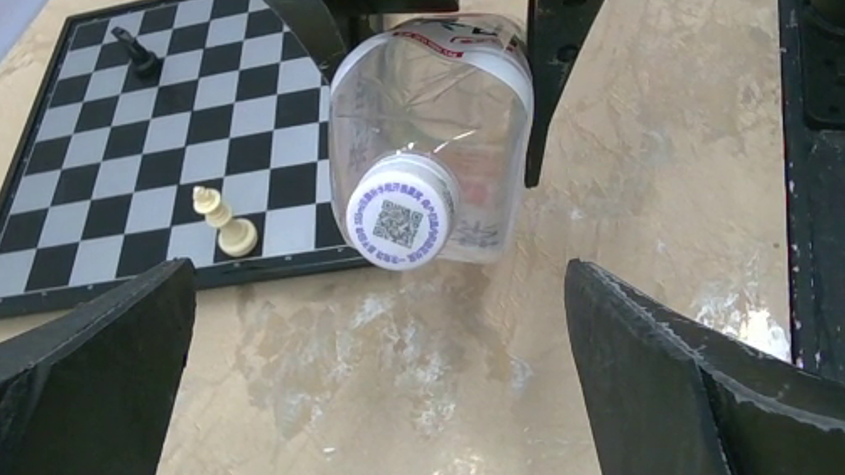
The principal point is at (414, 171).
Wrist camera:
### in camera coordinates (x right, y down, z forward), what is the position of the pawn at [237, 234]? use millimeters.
(-114, 40, 423)

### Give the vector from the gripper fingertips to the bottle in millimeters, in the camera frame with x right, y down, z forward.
(14, -48, 69)

